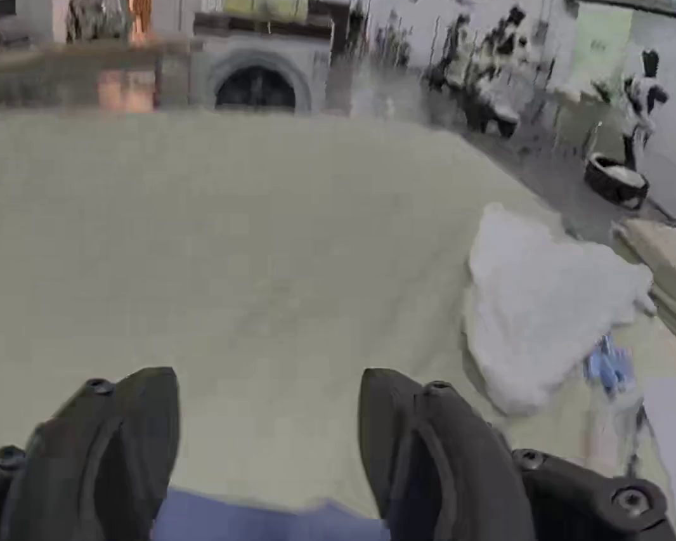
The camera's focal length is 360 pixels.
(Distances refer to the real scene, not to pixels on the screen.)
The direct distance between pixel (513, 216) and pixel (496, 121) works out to 382.7 cm.
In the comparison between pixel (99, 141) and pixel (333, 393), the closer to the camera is pixel (333, 393).
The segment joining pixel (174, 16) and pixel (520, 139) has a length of 569.5 cm.
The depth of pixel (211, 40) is 116.0 cm.
